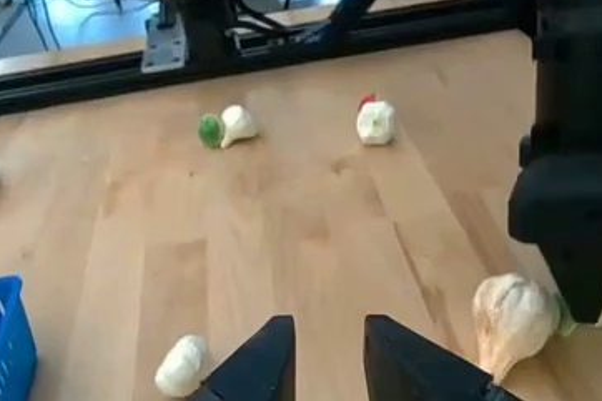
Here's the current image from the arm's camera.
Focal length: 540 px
Where does the bulb sit, left or right, with respect to the gripper?
Answer:
right
How much further along its pointing direction must the tool tip go to reach the level of the bulb? I need it in millimetres. Number only.
Answer:
161
